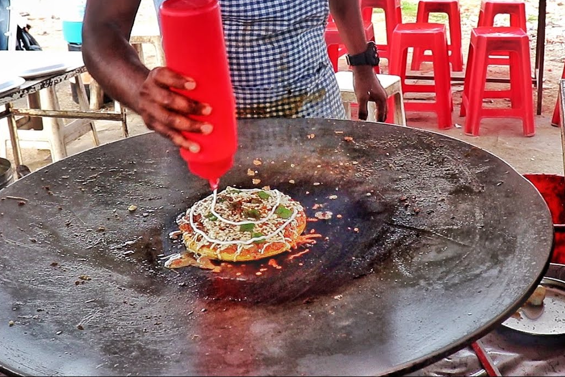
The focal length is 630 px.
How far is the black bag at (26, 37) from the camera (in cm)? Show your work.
Opposite edges: (27, 24), (27, 50)
Real span ~ 22.8 cm
Span in pixels = 50 - 24 = 26 px
Distance = focal length * real span / span in pixels = 630 * 22.8 / 26 = 552.5 cm
